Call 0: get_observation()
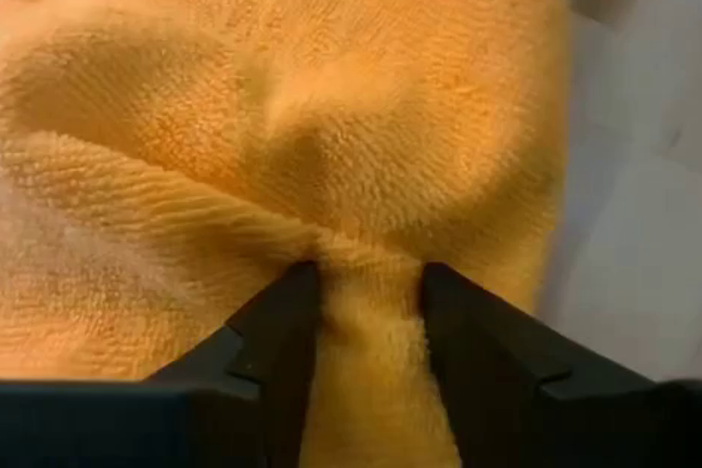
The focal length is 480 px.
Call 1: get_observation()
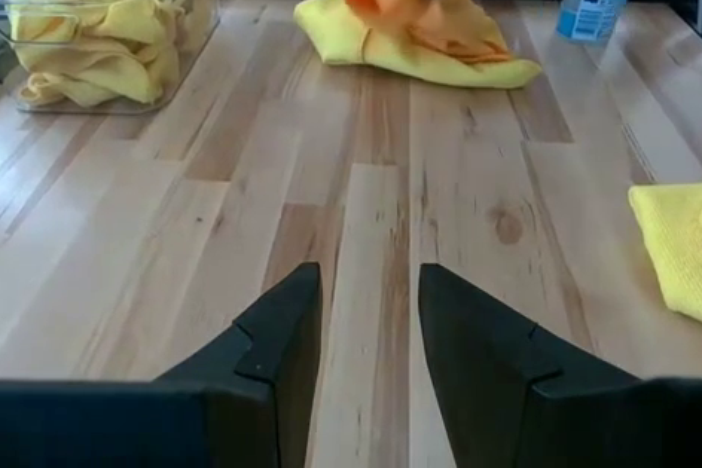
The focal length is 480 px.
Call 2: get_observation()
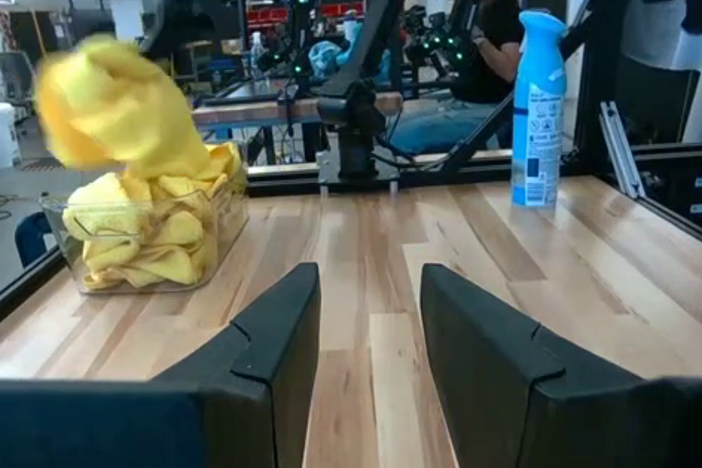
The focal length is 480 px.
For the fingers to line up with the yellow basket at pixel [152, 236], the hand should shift 7.7 inches left.
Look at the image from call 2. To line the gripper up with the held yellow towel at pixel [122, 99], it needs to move 8.7 inches left.
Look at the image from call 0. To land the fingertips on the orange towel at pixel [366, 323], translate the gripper 0.1 inches left, 0.1 inches down and 0.4 inches back.
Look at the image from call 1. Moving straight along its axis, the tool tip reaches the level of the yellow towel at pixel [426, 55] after 14.3 inches.
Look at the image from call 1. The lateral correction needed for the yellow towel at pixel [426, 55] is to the right.
